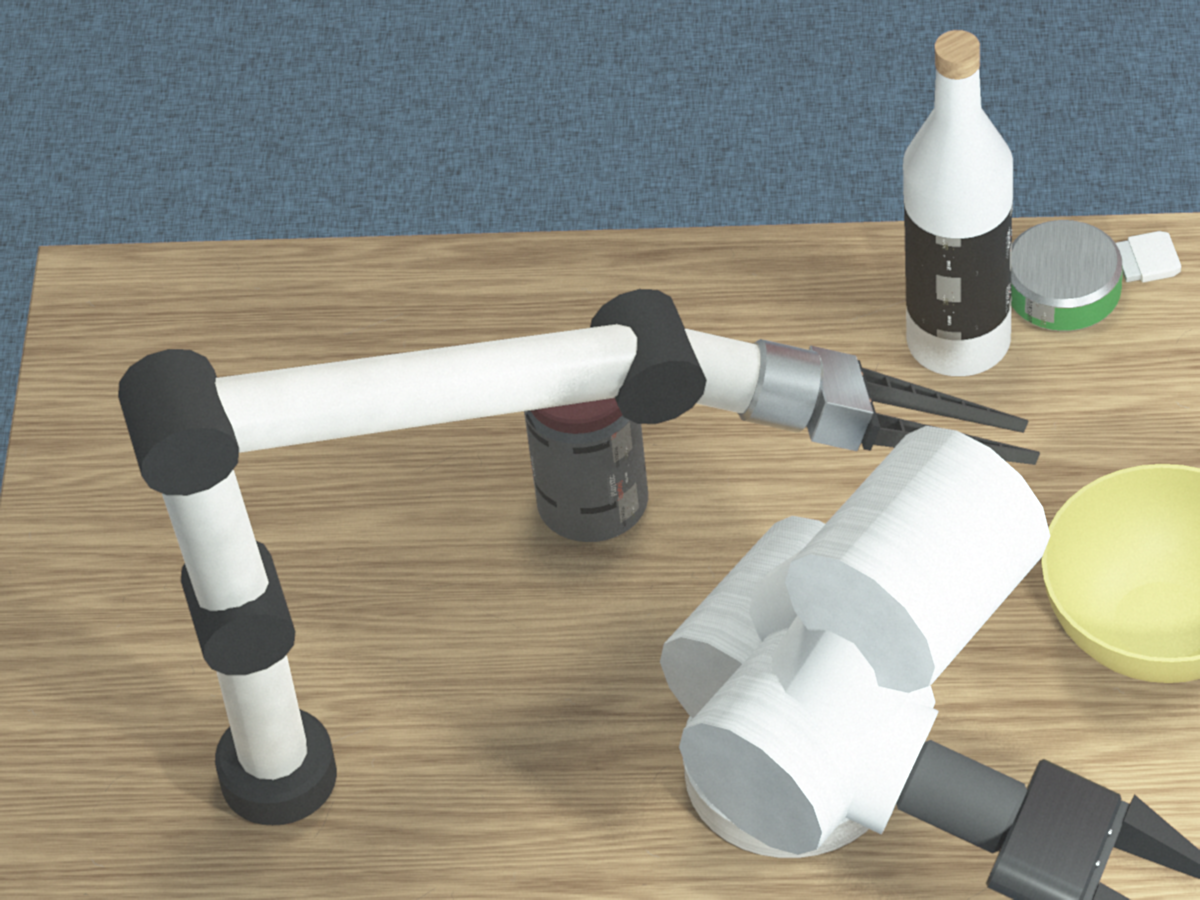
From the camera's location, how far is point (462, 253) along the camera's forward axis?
9.827ft

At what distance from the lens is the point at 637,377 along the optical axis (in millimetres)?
2565

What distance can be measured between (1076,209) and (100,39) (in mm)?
1018

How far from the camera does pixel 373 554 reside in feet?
9.257

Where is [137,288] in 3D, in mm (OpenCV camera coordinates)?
(-349, -122, 2997)

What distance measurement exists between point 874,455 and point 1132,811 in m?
0.448

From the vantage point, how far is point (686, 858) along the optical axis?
2.642 meters

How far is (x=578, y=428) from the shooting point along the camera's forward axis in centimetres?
271.3

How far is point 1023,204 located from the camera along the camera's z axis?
3.839 meters

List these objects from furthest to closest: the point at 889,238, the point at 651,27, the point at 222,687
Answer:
the point at 651,27, the point at 889,238, the point at 222,687

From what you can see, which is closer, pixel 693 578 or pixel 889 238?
pixel 693 578

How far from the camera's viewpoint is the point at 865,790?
7.967 feet

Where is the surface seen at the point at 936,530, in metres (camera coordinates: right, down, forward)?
(0.198, 0.047, 2.336)

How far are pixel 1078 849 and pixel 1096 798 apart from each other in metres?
0.055

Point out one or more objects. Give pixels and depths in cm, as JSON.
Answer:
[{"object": "plug", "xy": [1149, 257], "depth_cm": 293.1}, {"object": "bottle", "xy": [958, 223], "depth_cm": 275.7}]

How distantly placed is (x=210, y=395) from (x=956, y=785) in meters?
0.514

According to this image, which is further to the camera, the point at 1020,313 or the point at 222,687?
the point at 1020,313

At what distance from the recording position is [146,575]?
9.267ft
